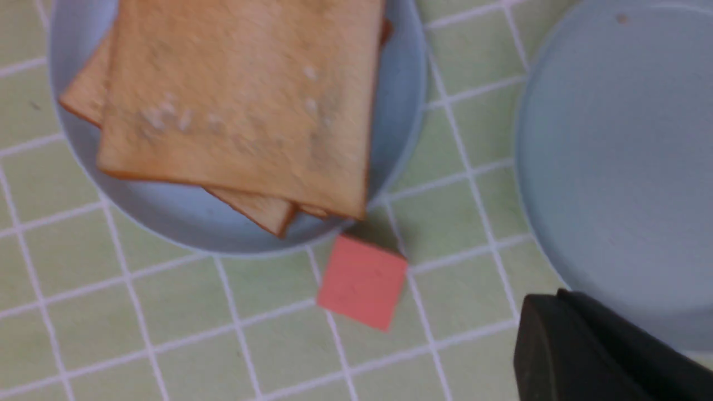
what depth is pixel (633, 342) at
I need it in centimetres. 9.6 centimetres
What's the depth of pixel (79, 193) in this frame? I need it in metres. 0.266 metres
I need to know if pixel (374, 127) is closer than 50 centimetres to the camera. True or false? true
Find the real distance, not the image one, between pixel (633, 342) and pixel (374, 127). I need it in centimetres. 19.0 centimetres
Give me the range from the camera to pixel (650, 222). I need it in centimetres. 26.9 centimetres
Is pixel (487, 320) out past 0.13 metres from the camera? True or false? true
